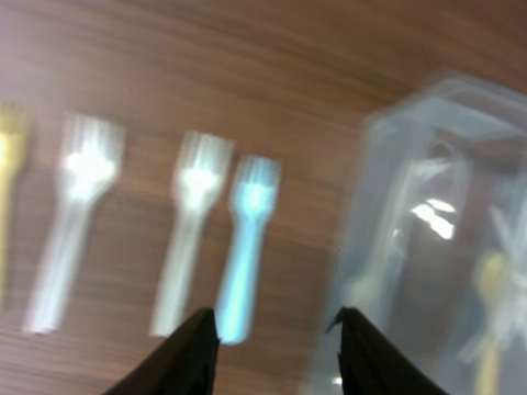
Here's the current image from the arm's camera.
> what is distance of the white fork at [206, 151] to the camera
28.5 cm
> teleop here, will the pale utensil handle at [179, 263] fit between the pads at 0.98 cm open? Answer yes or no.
no
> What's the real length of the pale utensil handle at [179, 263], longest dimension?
10.2 cm
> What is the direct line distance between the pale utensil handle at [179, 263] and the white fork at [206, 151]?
9.3 cm
